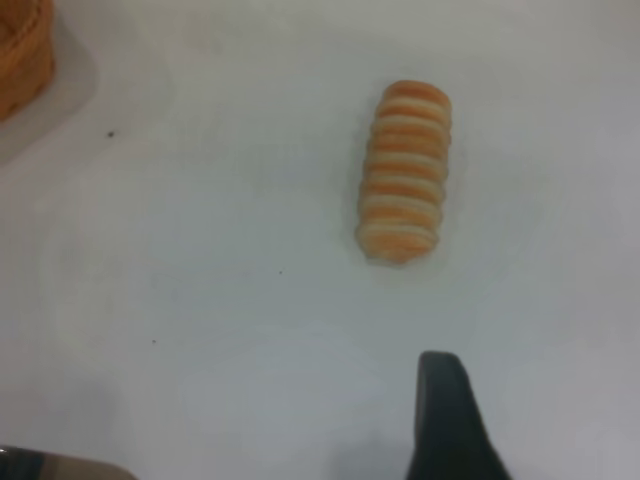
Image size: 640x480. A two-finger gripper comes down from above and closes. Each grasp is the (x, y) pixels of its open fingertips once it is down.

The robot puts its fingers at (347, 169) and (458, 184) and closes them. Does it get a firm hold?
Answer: Yes

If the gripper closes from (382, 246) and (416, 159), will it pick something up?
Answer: No

